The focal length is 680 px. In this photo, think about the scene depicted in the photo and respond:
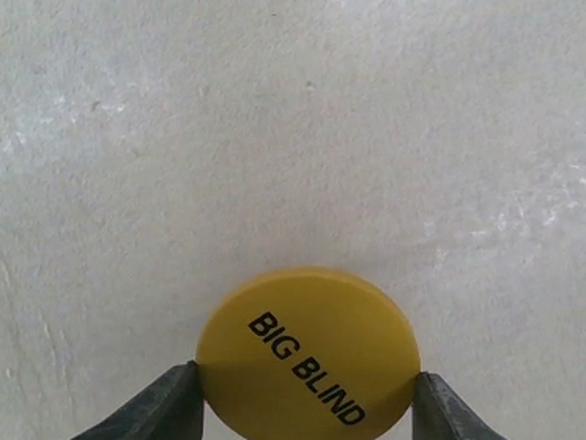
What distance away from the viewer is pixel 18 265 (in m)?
0.189

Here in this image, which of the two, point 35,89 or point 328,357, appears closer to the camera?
point 328,357

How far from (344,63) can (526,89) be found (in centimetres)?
4.9

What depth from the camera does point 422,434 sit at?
117 mm

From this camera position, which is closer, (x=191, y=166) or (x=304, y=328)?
(x=304, y=328)

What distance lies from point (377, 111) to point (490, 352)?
81 millimetres

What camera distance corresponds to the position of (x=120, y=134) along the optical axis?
181 millimetres

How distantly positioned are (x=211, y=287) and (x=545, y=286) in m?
0.097

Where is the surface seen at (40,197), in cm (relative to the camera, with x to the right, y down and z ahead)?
(-6.6, -0.5, 18.5)

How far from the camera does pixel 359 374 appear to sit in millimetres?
142

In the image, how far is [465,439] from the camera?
97 mm

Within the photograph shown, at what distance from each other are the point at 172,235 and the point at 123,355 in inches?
1.54

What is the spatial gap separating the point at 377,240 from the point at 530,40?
0.066 meters

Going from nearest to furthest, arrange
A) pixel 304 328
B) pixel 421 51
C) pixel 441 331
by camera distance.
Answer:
pixel 304 328 → pixel 421 51 → pixel 441 331

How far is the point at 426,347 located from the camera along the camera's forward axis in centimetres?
19.9

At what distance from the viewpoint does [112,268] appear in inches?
7.50

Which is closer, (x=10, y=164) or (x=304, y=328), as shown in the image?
(x=304, y=328)

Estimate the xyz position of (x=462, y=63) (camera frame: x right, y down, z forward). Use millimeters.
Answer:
(44, -41, 178)

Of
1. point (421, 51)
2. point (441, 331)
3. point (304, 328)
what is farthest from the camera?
point (441, 331)

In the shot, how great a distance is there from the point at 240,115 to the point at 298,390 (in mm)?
74

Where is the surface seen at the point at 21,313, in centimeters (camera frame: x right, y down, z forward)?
(-7.5, 2.6, 19.3)

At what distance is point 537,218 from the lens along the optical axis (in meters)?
0.190

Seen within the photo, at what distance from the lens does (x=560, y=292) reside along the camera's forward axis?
19.6cm
